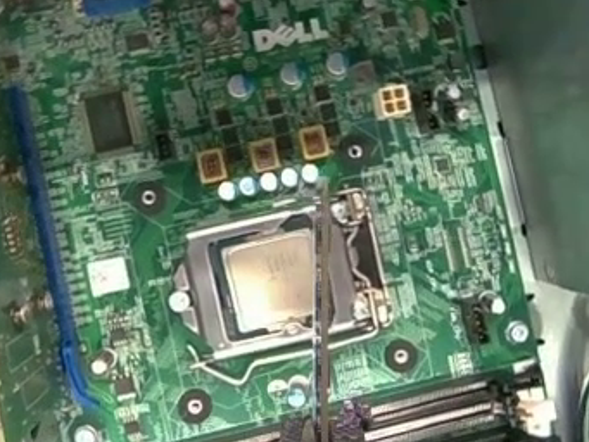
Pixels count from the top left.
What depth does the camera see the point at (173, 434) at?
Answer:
approximately 0.243 m
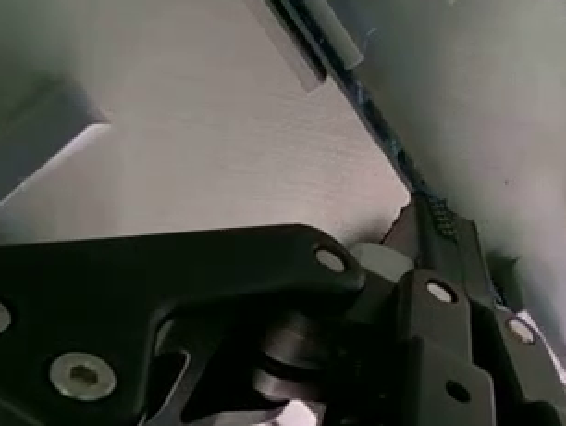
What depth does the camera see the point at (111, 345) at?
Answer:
approximately 0.083 m
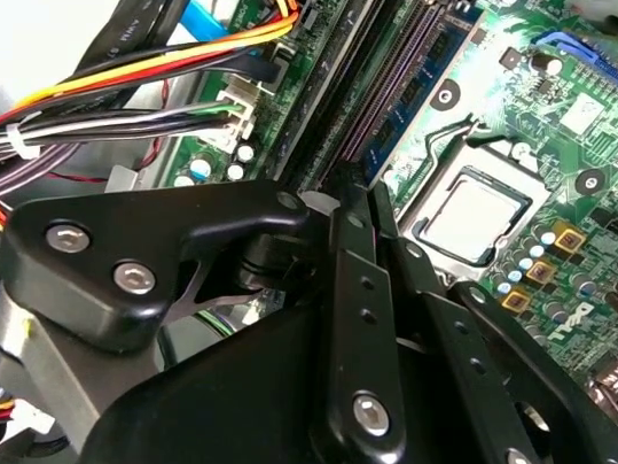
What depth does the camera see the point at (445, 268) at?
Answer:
approximately 0.200 m
